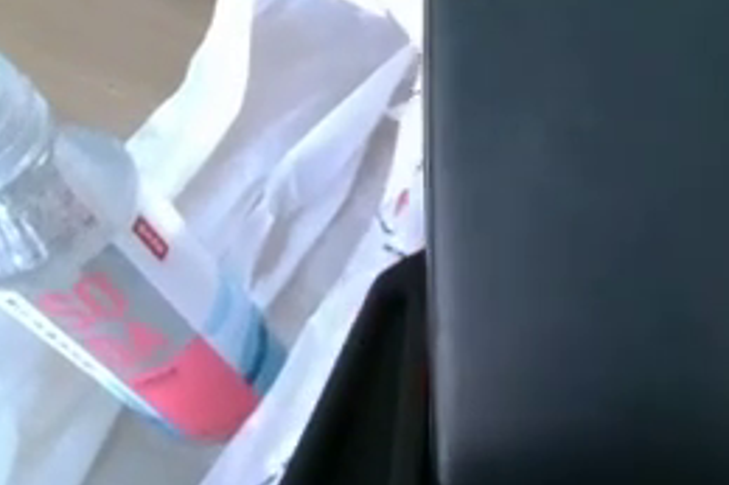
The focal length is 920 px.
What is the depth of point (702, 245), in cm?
7.9
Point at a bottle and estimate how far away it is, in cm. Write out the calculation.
Pixel: (85, 259)
Opposite edges: (7, 309), (138, 178)
Size in the image = √((138 - 7)² + (309 - 178)²) = 185 px
Real size ≈ 5.2 cm
Depth = focal length × real size / size in the image = 920 × 5.2 / 185 = 25.9 cm
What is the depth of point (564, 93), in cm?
7.7
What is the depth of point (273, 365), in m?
0.340
